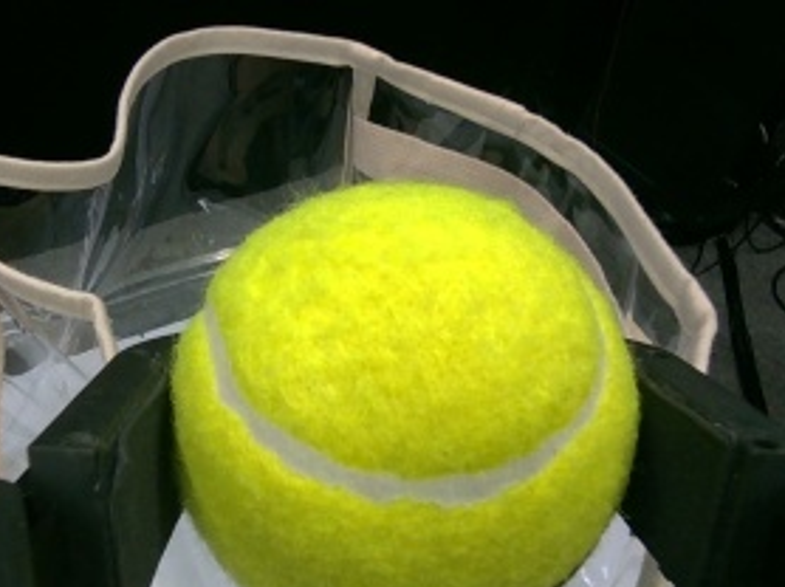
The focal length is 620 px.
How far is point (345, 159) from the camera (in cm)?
30.0
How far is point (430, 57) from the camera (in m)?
1.175
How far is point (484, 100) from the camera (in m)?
0.238
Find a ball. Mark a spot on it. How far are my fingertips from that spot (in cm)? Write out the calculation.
Where the fingertips would meet: pixel (386, 373), depth ≈ 11.2 cm
Ball: pixel (405, 410), depth ≈ 6.6 cm
Forward = object depth − fingertip depth = 6.6 − 11.2 = -4.6 cm
Right of the fingertips ≈ -0.2 cm
Down from the fingertips ≈ 0.1 cm
Straight-line distance = √(forward² + right² + down²) = √((-4.6)² + (-0.2)² + 0.1²) = 4.6 cm
